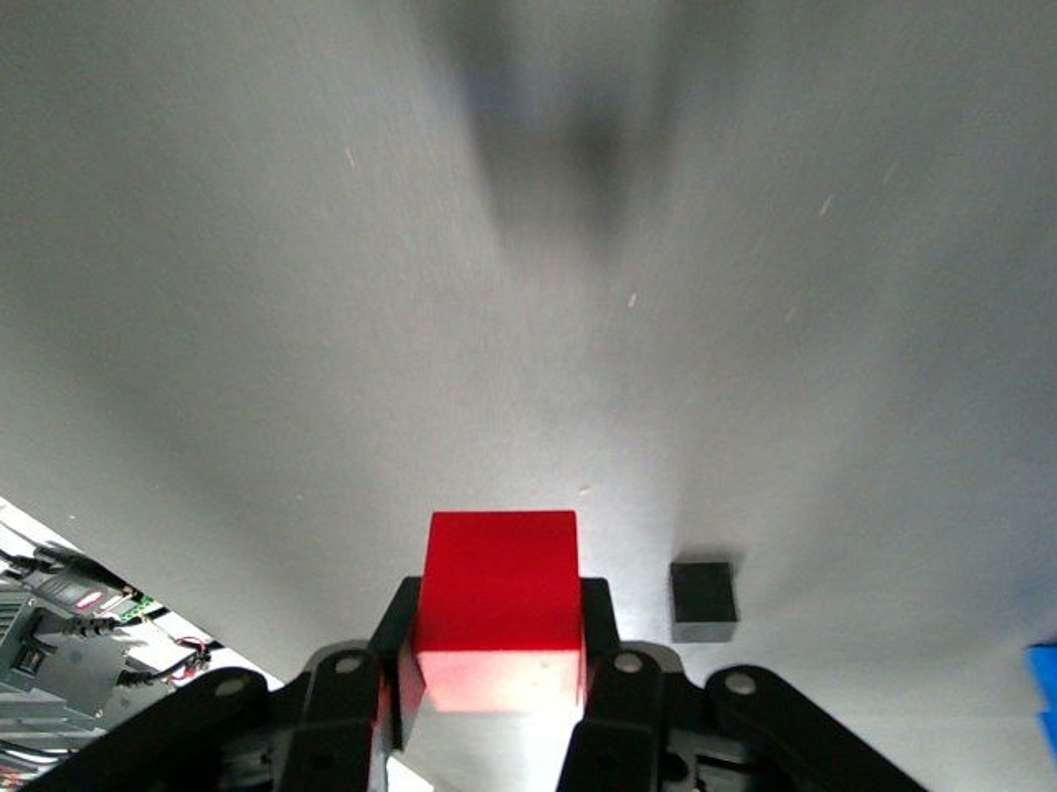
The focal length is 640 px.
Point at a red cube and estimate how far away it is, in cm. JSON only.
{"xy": [501, 611], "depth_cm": 13.2}
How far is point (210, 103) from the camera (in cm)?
15.9
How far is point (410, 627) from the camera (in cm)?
13.3
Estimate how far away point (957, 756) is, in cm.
71.7
